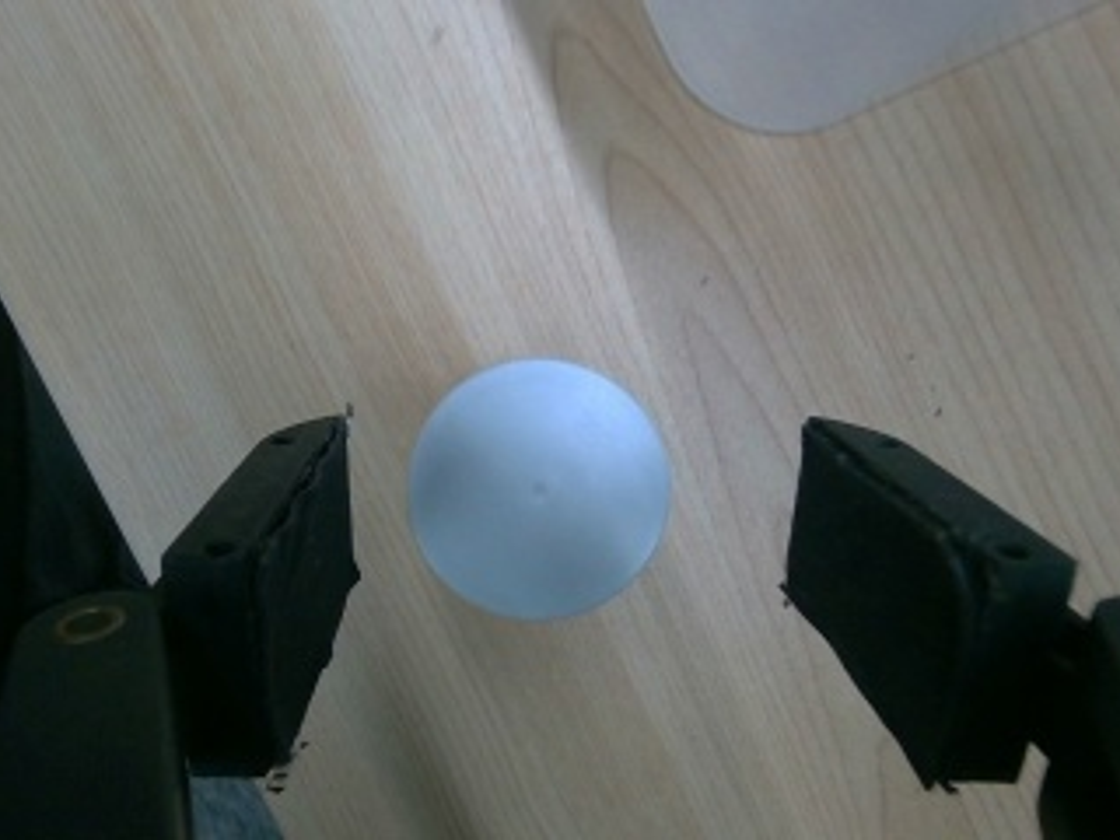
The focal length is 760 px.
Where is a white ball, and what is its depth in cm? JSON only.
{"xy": [540, 481], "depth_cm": 11.3}
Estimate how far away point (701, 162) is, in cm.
16.6
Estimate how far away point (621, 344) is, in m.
0.168
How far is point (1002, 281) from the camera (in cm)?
16.9
